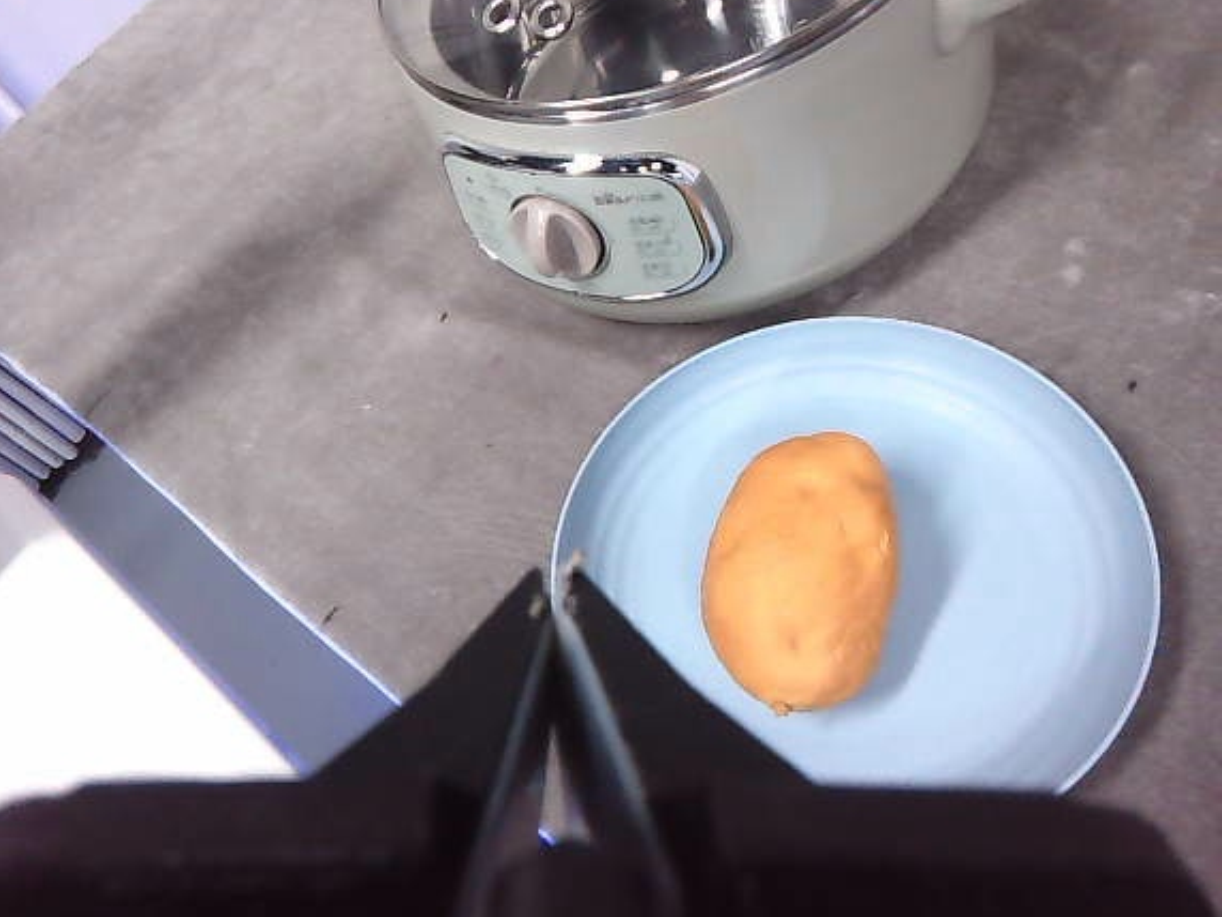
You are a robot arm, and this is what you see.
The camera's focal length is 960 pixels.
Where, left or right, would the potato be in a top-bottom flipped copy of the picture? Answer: right
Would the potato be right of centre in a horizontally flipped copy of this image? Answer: no
